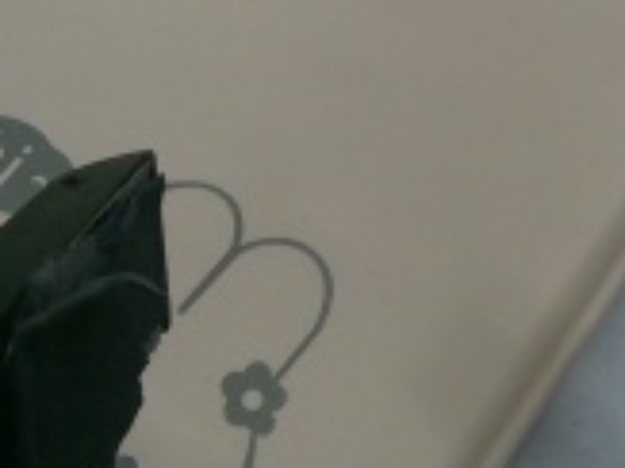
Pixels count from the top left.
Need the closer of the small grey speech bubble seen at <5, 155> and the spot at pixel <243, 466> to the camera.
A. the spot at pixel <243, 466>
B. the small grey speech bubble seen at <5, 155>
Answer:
A
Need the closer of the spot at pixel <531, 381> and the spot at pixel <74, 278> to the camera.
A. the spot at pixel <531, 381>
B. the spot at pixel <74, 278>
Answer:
B
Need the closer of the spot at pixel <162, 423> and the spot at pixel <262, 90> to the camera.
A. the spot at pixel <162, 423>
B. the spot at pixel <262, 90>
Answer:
A
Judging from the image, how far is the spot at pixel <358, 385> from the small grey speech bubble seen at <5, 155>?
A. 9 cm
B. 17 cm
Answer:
A
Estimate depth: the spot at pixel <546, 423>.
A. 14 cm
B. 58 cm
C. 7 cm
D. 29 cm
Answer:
A
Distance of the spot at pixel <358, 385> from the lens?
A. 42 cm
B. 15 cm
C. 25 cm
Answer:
B
